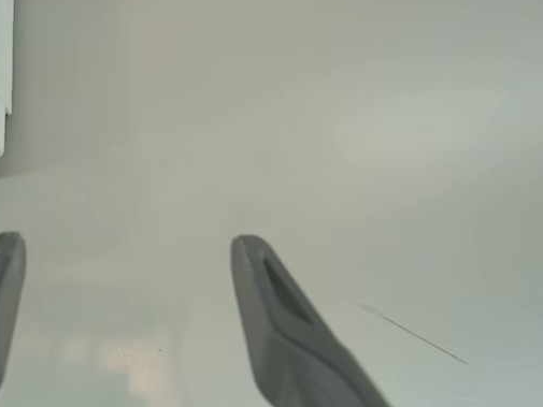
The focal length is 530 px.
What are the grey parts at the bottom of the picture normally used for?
Gripping and picking up objects.

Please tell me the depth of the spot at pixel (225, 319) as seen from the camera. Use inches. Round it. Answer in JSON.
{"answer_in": 14}

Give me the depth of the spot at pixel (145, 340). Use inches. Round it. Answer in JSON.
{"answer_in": 13}

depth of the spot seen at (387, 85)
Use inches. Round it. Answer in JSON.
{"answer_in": 18}

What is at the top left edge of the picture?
It is part of a white object with a straight edge, mostly out of view.

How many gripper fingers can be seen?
Two gripper fingers can be seen.

